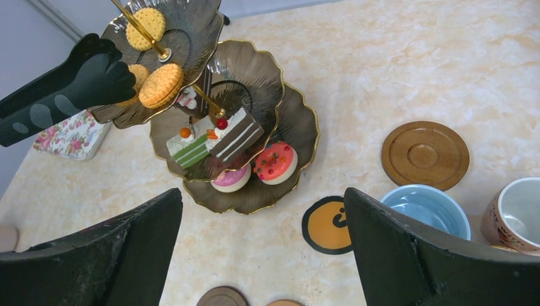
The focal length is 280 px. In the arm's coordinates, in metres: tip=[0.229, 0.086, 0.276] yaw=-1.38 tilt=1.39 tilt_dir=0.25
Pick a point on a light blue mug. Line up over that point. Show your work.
Light blue mug: pixel (419, 201)
Going straight down, the gripper lands at: (327, 262)
Error right in the picture ~ 0.122 m
Error up in the picture ~ 0.059 m
Picture right, in the arm's axes = (cos(yaw), sin(yaw)) = (cos(-1.38), sin(-1.38)) = (0.190, -0.982)
Picture up, in the arm's axes = (-sin(yaw), cos(yaw)) = (0.982, 0.190)
Move = error right * picture right + error up * picture up = 0.122 * (0.190, -0.982) + 0.059 * (0.982, 0.190) = (0.081, -0.109) m
Target = tip + move = (0.229, 0.086) + (0.081, -0.109) = (0.310, -0.023) m
Length of the move = sqrt(0.081**2 + (-0.109)**2) = 0.136 m
Lined up before moving (within 0.02 m)? 0.136 >= 0.02, so no
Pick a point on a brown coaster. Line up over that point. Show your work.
Brown coaster: pixel (424, 155)
Going straight down, the gripper lands at: (327, 262)
Error right in the picture ~ 0.151 m
Error up in the picture ~ 0.133 m
Picture right, in the arm's axes = (cos(yaw), sin(yaw)) = (cos(-1.38), sin(-1.38)) = (0.190, -0.982)
Picture up, in the arm's axes = (-sin(yaw), cos(yaw)) = (0.982, 0.190)
Move = error right * picture right + error up * picture up = 0.151 * (0.190, -0.982) + 0.133 * (0.982, 0.190) = (0.159, -0.123) m
Target = tip + move = (0.229, 0.086) + (0.159, -0.123) = (0.388, -0.037) m
Length of the move = sqrt(0.159**2 + (-0.123)**2) = 0.201 m
Lined up before moving (within 0.02 m)? 0.201 >= 0.02, so no
